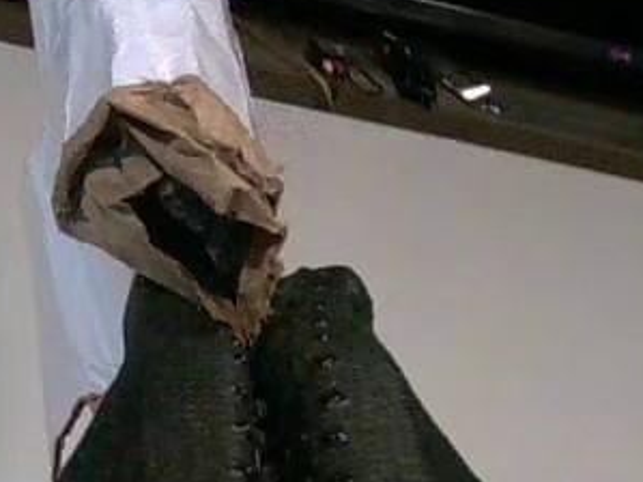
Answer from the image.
Q1. Along the viewing direction, how far away is the surface at (87, 446) (centimeters)? Reply in plain English.
A1. The surface at (87, 446) sits about 6.7 cm away.

Q2. i need the depth for the surface at (207, 205)
Measure in centimeters. Reply in plain English.
A2. Roughly 8.3 cm from the viewpoint.

Q3. How far away from the viewer does the surface at (117, 233) sit (centimeters)? Reply in plain English.
A3. The surface at (117, 233) sits about 8.6 cm away.

Q4. camera to the surface at (155, 153) distance pls
Measure in centimeters. Reply in plain English.
A4. Roughly 8.4 cm.

Q5. The surface at (411, 440): less than 3.9 cm from camera?
A5. no

Q6. Compute the depth of the surface at (123, 91) in camera coordinates. Measure in centimeters. Reply in plain English.
A6. 8.5 cm, roughly.

Q7. Does the surface at (340, 364) sit beyond the 3.1 cm mark from the camera?
A7. yes

